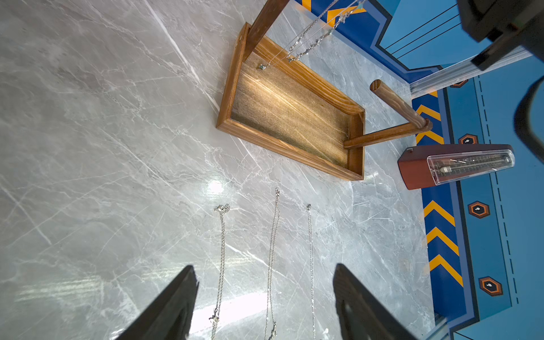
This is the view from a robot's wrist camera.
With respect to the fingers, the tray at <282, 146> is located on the right.
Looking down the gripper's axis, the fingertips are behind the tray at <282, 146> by 8.2 in.
